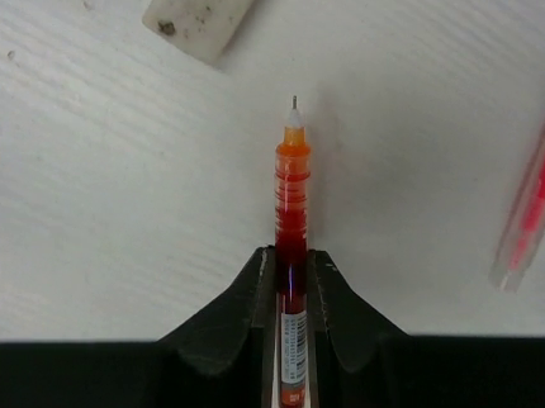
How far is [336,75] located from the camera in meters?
0.133

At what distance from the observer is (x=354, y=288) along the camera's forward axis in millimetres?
165

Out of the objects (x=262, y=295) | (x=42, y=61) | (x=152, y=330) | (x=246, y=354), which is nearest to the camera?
(x=246, y=354)

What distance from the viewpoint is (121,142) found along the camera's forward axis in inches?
5.71

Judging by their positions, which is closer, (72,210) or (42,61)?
(42,61)

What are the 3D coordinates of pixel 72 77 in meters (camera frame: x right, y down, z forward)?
(-0.054, -0.034, 0.137)

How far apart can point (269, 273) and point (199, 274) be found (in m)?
0.046

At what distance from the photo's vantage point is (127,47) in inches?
5.21

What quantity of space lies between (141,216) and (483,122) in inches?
4.12

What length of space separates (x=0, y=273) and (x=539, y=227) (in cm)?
17.3

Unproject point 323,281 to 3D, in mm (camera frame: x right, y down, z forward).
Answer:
(12, 18, 113)

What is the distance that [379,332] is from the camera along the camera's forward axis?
0.084 m

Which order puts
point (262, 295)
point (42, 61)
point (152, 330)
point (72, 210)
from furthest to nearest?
point (152, 330) → point (72, 210) → point (42, 61) → point (262, 295)

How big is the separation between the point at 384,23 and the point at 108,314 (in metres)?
0.130

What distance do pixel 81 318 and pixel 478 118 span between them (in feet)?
0.476

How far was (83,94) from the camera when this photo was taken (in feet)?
0.456

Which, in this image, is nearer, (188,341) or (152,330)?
(188,341)

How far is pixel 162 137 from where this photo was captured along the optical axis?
14.4cm

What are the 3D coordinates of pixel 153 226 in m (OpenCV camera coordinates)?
(-0.037, 0.007, 0.158)

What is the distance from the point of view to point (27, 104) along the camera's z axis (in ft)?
0.463

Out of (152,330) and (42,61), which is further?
(152,330)

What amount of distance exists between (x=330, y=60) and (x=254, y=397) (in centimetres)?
8.6

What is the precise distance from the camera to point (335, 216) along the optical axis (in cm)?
15.3
